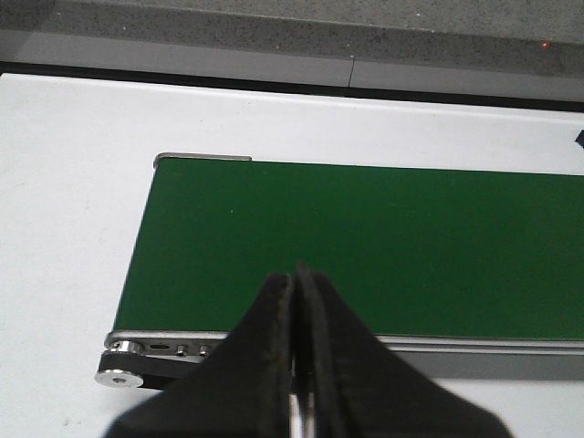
Q: Range to the white table at (x=64, y=210)?
a: 0.763 m
b: 0.410 m
A: b
Q: Depth of the spot at pixel (x=191, y=321) from the viewer?
a: 0.152 m
b: 0.083 m
c: 0.280 m
d: 0.516 m
A: c
Q: Along the viewing direction, how far away is the grey ledge at (x=275, y=37)?
a: 0.314 m
b: 0.493 m
A: b
Q: Checking: how far is the spot at pixel (x=21, y=37) from my camera right now?
a: 0.230 m
b: 0.505 m
A: b
Q: distance the grey ledge at (x=275, y=37) and the metal roller at (x=123, y=370)
a: 0.369 m
b: 0.647 m
c: 1.134 m
d: 1.986 m
A: a
Q: How far away from the viewer does the metal roller at (x=123, y=370) sit?
a: 0.172 m
b: 0.115 m
c: 0.386 m
d: 0.258 m
A: d
Q: Hey, which is nearer the camera, the green belt at (x=365, y=247) or the spot at pixel (x=538, y=43)?
a: the green belt at (x=365, y=247)
b: the spot at pixel (x=538, y=43)
A: a
Q: I'm wondering how far the green belt at (x=365, y=247) is from the spot at pixel (x=21, y=37).
a: 0.454 m
b: 0.288 m
A: a
